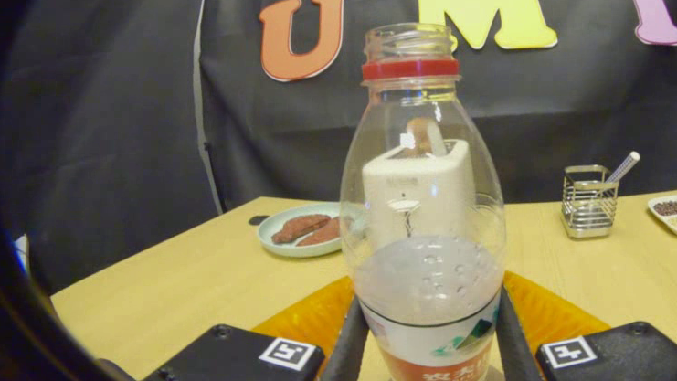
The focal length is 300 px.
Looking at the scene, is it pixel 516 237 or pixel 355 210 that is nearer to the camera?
pixel 355 210

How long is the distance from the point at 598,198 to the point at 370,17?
684mm

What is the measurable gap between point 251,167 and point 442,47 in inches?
36.36

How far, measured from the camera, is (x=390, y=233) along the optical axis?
9.3 centimetres

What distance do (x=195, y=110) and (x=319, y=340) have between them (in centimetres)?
108.5

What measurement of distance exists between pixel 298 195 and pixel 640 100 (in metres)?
0.930

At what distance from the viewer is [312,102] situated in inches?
30.02

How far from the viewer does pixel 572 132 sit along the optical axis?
0.471 metres

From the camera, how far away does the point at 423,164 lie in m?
0.086

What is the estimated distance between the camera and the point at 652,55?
307 millimetres

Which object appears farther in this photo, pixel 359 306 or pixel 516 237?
pixel 516 237

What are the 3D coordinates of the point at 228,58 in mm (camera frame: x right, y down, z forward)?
(-411, -485, 890)

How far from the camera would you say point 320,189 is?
817 millimetres

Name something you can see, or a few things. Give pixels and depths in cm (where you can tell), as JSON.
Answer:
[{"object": "small green plate", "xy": [285, 248], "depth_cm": 44.8}, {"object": "orange coaster", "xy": [559, 315], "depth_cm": 8.0}, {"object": "wooden counter", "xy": [202, 275], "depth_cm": 42.7}, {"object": "whitish cup", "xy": [422, 193], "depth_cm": 8.7}, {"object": "wire metal holder", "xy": [588, 200]}]

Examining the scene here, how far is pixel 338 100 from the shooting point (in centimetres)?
72.3

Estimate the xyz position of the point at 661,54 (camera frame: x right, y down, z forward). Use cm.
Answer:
(68.4, -33.9, 29.2)

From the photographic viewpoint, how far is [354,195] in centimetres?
10.1

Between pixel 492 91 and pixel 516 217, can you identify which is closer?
pixel 516 217
